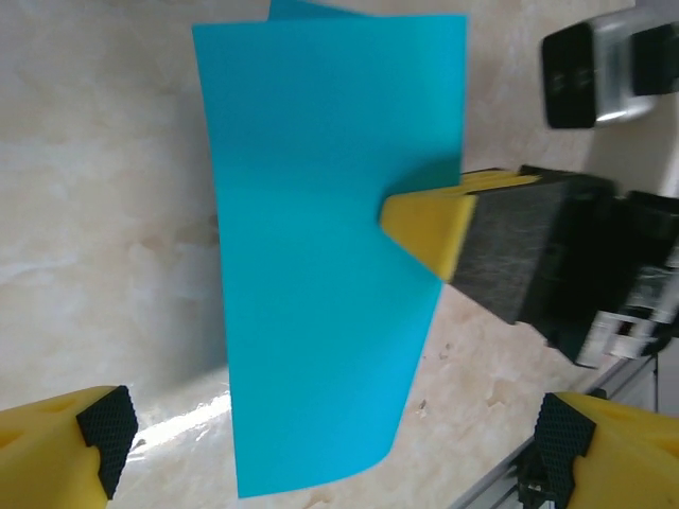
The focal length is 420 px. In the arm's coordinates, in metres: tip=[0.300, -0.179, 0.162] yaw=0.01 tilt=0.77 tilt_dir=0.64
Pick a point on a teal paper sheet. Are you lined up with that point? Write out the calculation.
Teal paper sheet: at (335, 111)
Spot straight below the gripper: (155, 317)
Offset right in the picture: about 0.042 m
Offset up in the picture: about 0.089 m
Picture right, in the arm's axes = (cos(yaw), sin(yaw)) = (cos(0.01), sin(0.01)) = (1.000, 0.010)
Picture up, in the arm's axes = (-sin(yaw), cos(yaw)) = (-0.010, 1.000)
Move = offset right * picture right + offset up * picture up = 0.042 * (1.000, 0.010) + 0.089 * (-0.010, 1.000) = (0.041, 0.089) m
Goal = tip + move = (0.300, -0.179) + (0.041, 0.089) = (0.341, -0.090) m
Distance to move = sqrt(0.041^2 + 0.089^2) = 0.098 m
Lined up (within 0.02 m)? 0.098 >= 0.02, so no
